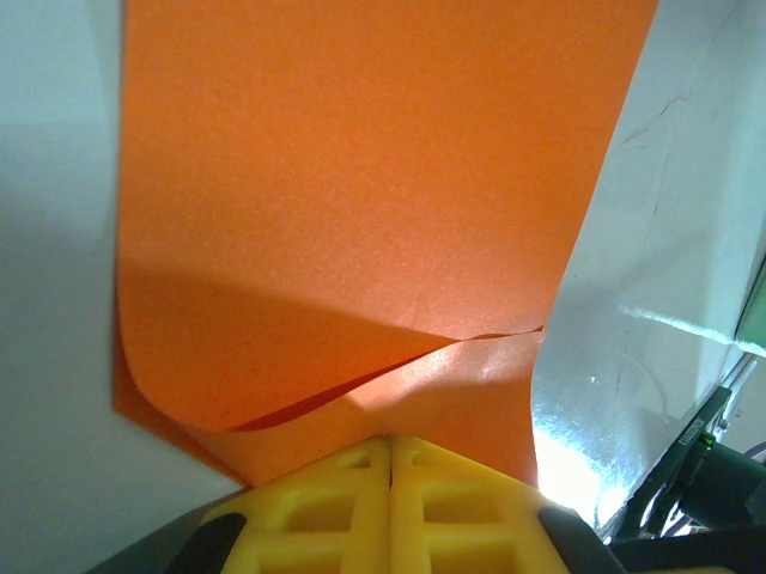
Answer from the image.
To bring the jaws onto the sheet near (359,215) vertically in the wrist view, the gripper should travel 5 centimeters up.
